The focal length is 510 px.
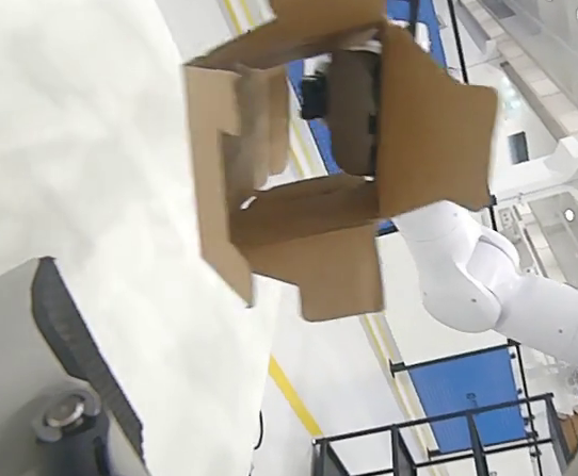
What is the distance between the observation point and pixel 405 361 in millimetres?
3907

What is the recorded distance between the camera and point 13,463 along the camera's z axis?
0.247 feet

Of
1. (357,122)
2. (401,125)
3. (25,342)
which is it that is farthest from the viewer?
(357,122)

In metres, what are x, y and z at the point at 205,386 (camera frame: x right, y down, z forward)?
(-0.082, 0.145, 0.506)

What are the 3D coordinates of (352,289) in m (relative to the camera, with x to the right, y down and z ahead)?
(0.026, 0.021, 0.206)

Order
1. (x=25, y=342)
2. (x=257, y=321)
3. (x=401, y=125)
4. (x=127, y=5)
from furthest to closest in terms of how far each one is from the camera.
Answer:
(x=257, y=321)
(x=127, y=5)
(x=401, y=125)
(x=25, y=342)

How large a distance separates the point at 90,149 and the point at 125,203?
0.171 ft

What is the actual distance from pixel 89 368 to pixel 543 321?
1.987 ft

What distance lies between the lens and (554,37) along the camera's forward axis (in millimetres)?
6138

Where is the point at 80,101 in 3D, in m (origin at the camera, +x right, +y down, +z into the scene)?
(-0.164, -0.107, 0.432)

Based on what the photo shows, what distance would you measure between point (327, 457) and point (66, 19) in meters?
2.189

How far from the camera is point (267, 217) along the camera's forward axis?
0.212 meters

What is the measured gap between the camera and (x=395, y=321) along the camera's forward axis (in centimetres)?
387.9

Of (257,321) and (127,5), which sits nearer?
(127,5)

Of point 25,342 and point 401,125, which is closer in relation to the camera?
point 25,342

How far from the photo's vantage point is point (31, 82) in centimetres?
38.3

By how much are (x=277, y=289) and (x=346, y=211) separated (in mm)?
579

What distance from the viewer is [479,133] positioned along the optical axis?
0.492ft

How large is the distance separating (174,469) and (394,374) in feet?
12.153

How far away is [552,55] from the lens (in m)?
6.110

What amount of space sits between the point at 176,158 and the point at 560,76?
6.742 metres

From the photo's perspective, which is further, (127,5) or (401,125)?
(127,5)

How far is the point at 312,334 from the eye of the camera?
2692 mm
